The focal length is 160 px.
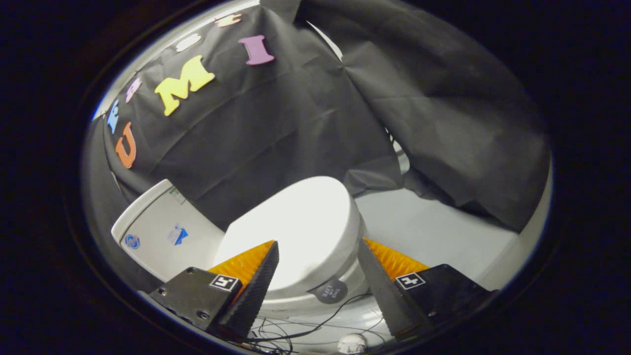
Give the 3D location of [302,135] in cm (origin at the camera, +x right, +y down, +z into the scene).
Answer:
(-10.4, -31.1, 93.4)

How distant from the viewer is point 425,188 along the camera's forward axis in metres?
0.77

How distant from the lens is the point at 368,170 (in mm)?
1045

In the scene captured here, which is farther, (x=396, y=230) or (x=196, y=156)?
(x=196, y=156)

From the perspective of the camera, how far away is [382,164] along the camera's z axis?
1.01 m

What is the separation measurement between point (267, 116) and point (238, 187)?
1.785ft

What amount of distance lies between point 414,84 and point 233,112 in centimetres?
88.6

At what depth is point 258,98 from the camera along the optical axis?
73.9cm

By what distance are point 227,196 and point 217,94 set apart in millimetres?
760

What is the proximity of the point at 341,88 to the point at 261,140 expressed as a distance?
58.0 centimetres

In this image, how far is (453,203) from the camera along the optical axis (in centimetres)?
55.1

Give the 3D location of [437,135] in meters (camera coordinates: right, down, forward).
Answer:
(0.414, -0.178, 0.423)

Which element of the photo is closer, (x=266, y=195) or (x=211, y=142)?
(x=211, y=142)

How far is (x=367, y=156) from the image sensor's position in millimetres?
990

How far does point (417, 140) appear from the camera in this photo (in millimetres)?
536

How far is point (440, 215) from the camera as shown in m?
0.55

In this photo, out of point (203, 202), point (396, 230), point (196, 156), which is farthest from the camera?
point (203, 202)
